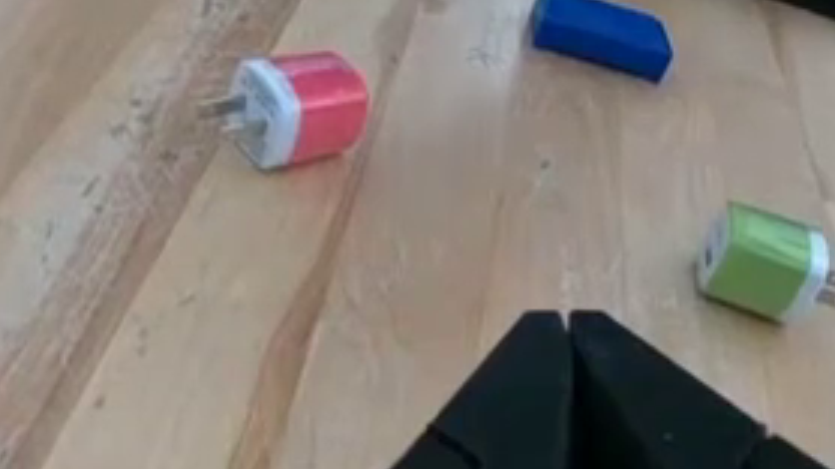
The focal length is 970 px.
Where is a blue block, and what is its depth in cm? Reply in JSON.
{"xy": [587, 28], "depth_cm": 43.5}
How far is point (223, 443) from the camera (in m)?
0.230
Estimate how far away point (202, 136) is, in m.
0.316
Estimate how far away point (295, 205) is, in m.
0.304
